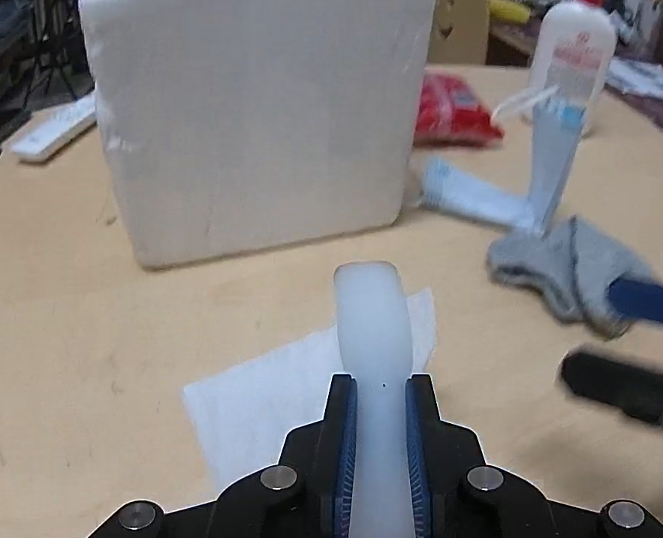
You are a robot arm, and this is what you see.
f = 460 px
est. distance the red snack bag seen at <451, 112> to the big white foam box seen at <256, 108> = 21.7 cm
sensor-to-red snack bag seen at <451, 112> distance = 37.1 cm
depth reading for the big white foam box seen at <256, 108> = 21.4 cm
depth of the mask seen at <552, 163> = 26.1 cm
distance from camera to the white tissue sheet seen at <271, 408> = 19.9 cm
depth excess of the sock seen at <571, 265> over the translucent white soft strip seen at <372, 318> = 12.4 cm
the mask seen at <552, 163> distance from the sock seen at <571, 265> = 6.6 cm
